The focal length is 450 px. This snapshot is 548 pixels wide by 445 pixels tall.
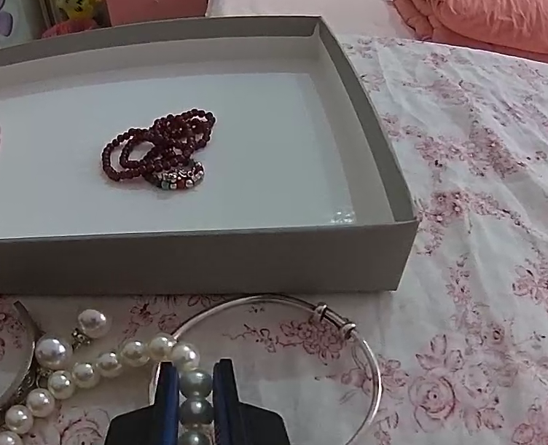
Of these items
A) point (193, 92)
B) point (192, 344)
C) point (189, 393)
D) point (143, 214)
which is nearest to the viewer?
point (189, 393)

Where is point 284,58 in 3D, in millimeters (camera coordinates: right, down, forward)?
(10, -114, 299)

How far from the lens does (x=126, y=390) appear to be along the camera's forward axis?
13.2 centimetres

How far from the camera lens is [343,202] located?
0.645ft

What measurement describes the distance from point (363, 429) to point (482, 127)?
0.20 metres

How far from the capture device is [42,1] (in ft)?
6.18

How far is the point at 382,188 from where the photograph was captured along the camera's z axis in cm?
17.7

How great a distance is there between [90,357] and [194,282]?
45 millimetres

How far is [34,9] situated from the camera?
1.82 meters

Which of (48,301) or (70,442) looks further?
(48,301)

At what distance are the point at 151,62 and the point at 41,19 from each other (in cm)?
215.1

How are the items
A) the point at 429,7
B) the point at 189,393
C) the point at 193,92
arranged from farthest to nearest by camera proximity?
the point at 429,7 > the point at 193,92 > the point at 189,393

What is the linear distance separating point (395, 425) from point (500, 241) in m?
0.10

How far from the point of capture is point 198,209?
0.631 ft

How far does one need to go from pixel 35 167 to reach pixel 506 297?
236 millimetres

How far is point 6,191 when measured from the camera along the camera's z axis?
0.20 metres

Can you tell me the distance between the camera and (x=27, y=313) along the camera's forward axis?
0.15 m

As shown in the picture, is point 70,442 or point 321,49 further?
point 321,49

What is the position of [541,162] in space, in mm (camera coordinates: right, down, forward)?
(162, -38, 233)

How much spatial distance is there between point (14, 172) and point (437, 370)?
0.22 m

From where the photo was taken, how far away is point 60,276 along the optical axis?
145 millimetres

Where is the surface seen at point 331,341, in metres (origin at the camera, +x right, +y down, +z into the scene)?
(0.020, 0.040, 0.149)

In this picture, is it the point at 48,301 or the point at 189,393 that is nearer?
the point at 189,393
